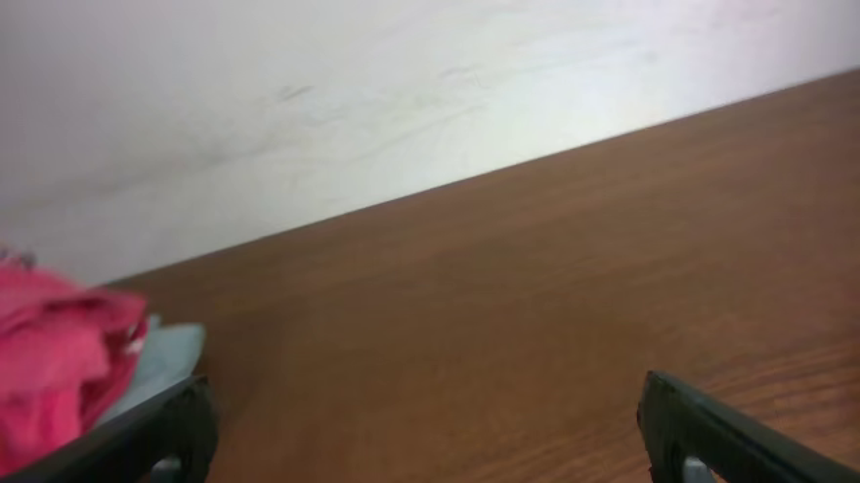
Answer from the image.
Is the gripper going to be short of the pale grey-blue garment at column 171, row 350 even after moving 37 centimetres in the direction it points? (yes/no)

No.

In which lateral direction, left or right, does the pale grey-blue garment sit relative to the gripper? Tell me briefly.

I'd say left.

